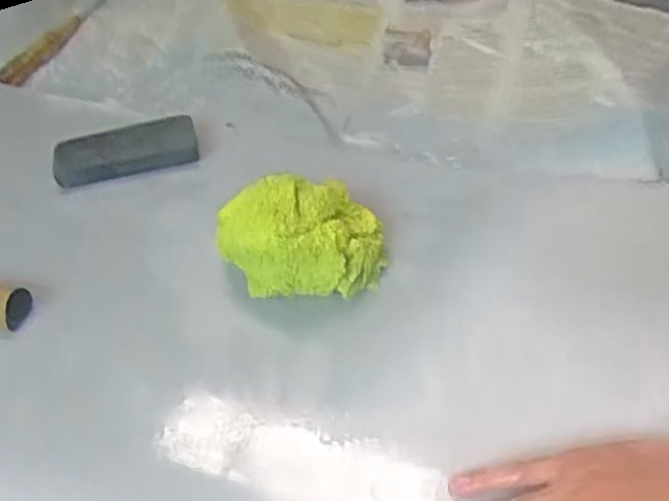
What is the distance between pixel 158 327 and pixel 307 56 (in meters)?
0.376

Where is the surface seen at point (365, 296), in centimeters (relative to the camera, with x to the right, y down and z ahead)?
(2.5, 3.6, 54.5)

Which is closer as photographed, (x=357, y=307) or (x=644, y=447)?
(x=644, y=447)

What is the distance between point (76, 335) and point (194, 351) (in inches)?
3.62

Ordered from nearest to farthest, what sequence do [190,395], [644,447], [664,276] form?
[644,447] < [190,395] < [664,276]

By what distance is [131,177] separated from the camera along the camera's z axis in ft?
2.112

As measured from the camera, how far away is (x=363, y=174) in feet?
2.172

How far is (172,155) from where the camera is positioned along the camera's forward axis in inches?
25.78

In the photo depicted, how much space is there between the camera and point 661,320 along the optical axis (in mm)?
635

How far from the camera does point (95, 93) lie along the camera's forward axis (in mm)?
849

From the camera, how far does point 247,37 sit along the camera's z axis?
0.778 meters

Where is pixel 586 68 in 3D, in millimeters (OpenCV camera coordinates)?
(247, -178, 685)

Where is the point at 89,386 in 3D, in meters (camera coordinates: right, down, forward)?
(-0.178, 0.098, 0.507)

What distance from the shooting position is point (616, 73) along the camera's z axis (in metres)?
0.666

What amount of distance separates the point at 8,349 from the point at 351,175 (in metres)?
0.329

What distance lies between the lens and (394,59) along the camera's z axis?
29.74 inches

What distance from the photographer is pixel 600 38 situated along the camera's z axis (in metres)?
0.680

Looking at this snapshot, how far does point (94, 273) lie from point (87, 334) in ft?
0.189

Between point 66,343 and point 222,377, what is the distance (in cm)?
12.0

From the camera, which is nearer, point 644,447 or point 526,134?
point 644,447

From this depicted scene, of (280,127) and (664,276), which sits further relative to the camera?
(280,127)

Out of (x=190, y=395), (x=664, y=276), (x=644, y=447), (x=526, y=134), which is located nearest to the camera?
(x=644, y=447)

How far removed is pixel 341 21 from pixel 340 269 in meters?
0.347
